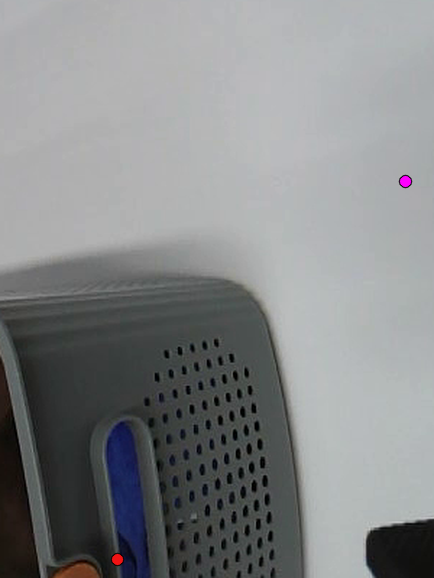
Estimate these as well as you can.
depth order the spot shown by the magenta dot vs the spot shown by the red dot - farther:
the spot shown by the magenta dot
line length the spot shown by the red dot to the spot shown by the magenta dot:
0.237 metres
